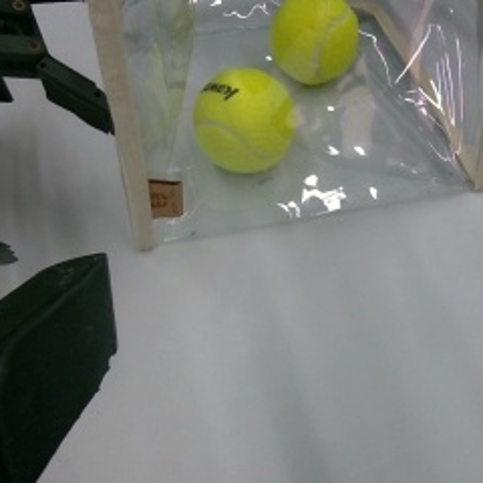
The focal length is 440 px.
(1) If you extend the line from the small brown tag located at (168,194) through the tennis ball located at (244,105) beyond the tennis ball, does it keep heading right or left horizontally?
Solution: Right.
(2) If the robot exchanged the positions of the small brown tag located at (168,194) and the tennis ball, would the small brown tag located at (168,194) appear on the right or left of the tennis ball?
Solution: Right.
